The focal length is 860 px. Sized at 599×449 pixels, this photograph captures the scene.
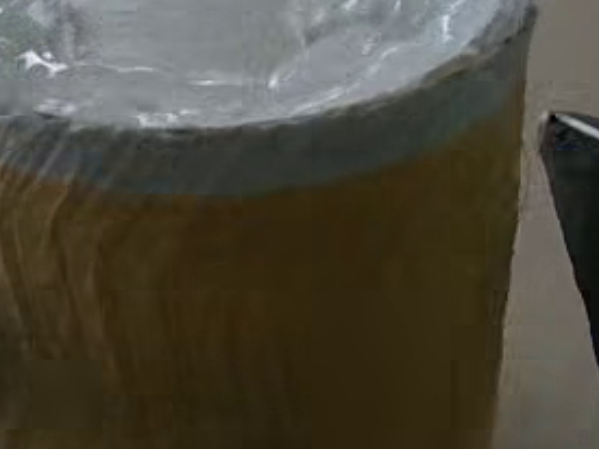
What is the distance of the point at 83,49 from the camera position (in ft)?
0.23

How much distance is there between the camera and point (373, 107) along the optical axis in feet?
0.20

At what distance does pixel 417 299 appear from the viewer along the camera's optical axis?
74mm

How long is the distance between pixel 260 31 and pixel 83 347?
0.03 m

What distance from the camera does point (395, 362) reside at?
7.5 centimetres

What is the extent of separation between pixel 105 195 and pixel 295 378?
0.02 metres

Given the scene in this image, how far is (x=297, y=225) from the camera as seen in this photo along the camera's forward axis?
0.06 meters

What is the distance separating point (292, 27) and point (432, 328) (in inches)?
1.10

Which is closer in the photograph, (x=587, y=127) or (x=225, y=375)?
(x=225, y=375)

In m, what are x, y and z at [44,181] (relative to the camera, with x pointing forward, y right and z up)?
(0.061, -0.018, 0.003)

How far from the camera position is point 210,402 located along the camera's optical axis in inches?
2.76

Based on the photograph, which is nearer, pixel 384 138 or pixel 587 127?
pixel 384 138

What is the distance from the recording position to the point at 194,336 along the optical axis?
6.7cm

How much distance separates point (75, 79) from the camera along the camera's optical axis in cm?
6.4

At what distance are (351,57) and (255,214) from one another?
15mm

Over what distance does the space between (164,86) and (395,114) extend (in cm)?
1.7

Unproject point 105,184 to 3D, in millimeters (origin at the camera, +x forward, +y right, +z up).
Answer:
(61, -14, 3)

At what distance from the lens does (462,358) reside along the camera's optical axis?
0.08 meters

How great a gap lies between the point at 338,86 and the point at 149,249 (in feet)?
0.06

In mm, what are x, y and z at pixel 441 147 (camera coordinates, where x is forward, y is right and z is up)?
(67, 11, 6)
